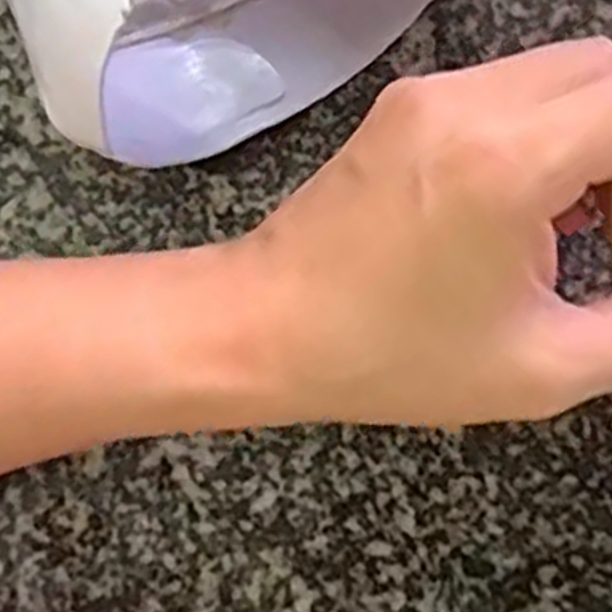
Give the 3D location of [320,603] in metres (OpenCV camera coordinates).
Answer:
(0.004, 0.079, 0.289)

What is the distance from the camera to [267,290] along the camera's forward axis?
0.707ft

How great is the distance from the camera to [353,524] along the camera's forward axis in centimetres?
29.1

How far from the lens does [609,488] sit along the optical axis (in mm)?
290

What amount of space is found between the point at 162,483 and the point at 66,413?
0.080m

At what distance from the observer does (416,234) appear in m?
0.196

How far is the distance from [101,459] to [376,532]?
0.079m

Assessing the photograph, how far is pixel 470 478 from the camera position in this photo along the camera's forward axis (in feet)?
0.953

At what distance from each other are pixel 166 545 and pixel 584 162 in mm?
163

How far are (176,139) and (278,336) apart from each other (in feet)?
0.303

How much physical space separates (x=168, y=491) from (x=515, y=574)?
9.8 centimetres

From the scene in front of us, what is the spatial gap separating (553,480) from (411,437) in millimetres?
41

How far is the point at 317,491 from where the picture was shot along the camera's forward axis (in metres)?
0.291

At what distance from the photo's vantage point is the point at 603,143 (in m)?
0.190

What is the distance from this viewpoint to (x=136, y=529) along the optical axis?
0.291 meters

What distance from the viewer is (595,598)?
288 mm

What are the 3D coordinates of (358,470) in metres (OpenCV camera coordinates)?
(0.015, 0.045, 0.291)

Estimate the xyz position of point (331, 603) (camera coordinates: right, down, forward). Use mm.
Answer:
(7, 79, 289)
